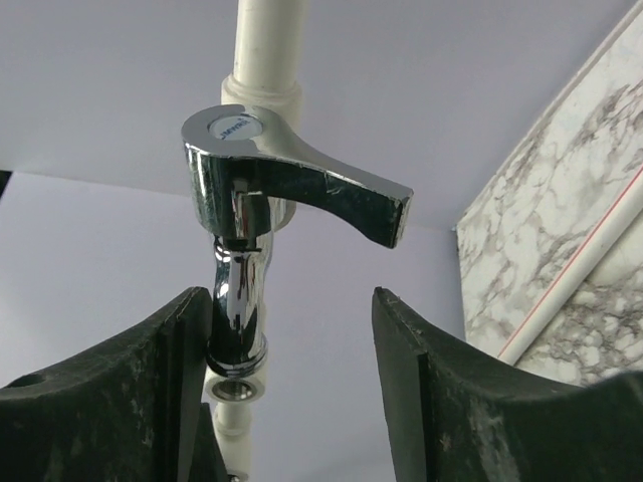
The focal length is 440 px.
From where the picture was taken, the surface at (168,294) is about 80 centimetres away.
The estimated depth of the chrome faucet seen at (245,201) from the camera is 11 centimetres.
The estimated depth of the surface at (137,193) from the camera is 88 centimetres.
Measured from the camera, the surface at (98,355) is 9 centimetres away.
The surface at (262,249) sits 13 centimetres from the camera.
